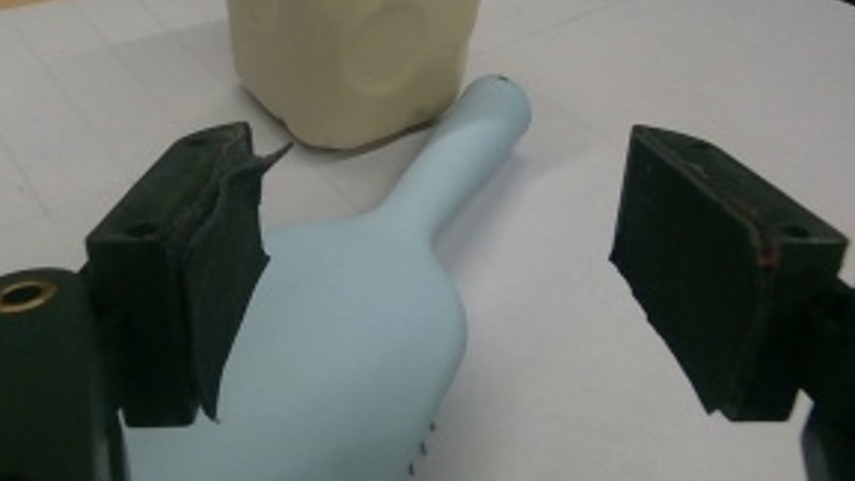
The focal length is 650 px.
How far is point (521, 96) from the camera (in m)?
0.257
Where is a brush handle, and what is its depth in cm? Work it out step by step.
Position in the image: (482, 126)
Edge pixels: (431, 138), (486, 179)
Size in the image = √((486 − 431)² + (179 − 138)²) = 69 px
Actual size ≈ 2.4 cm
Depth = focal length × actual size / size in the image = 650 × 2.4 / 69 = 22.6 cm
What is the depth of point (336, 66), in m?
0.224
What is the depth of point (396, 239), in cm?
18.3
